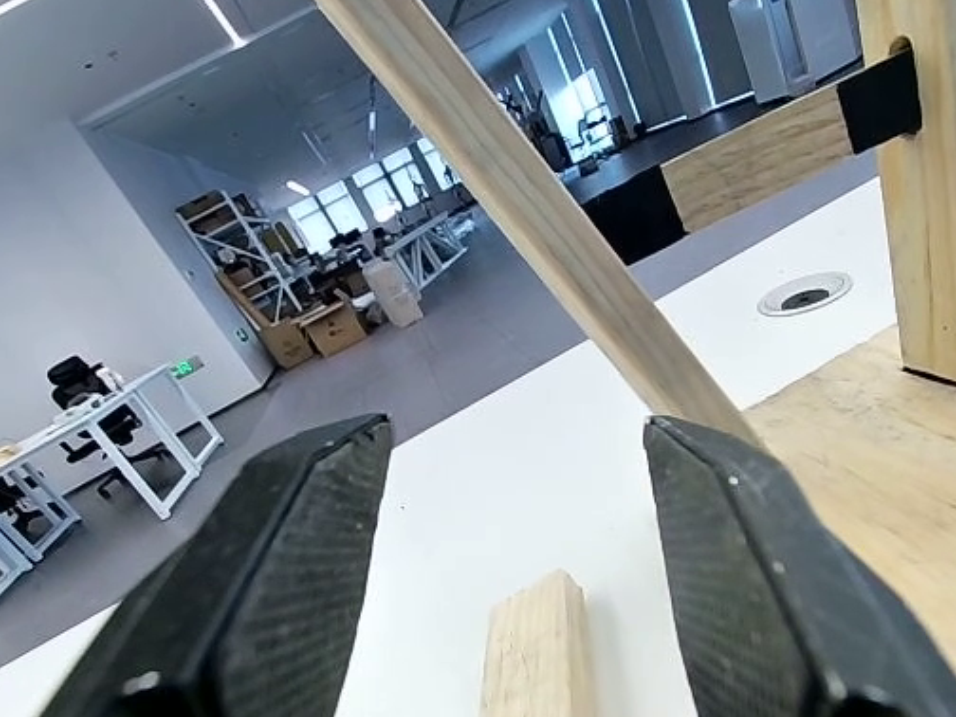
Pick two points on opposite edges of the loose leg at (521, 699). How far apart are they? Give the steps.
Physical size ≈ 3.8 cm
Edge pixels: (480, 699), (596, 699)
Size in the image = 596 - 480 = 116 px
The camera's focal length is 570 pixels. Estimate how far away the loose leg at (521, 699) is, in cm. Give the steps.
Depth = focal length · physical size / size in the image = 570 · 3.8 / 116 = 18.7 cm
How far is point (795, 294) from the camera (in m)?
0.397
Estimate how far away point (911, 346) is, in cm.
22.7
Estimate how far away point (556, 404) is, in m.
0.420
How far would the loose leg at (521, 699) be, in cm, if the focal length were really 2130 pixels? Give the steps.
Depth = focal length · physical size / size in the image = 2130 · 3.8 / 116 = 69.8 cm
